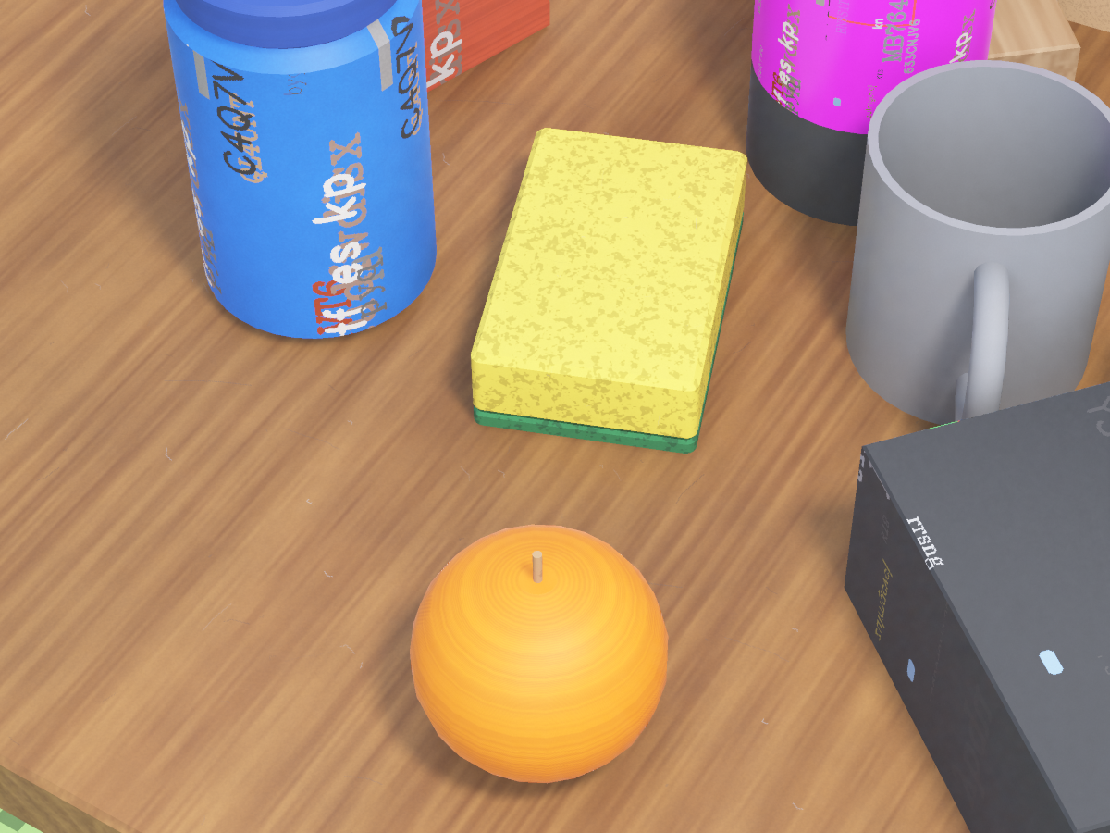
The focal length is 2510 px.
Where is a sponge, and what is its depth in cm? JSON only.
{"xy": [610, 291], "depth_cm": 76.1}
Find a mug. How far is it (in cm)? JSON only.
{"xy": [977, 275], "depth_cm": 70.9}
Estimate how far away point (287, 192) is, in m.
0.737
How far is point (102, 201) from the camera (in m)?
0.834
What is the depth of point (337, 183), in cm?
73.7
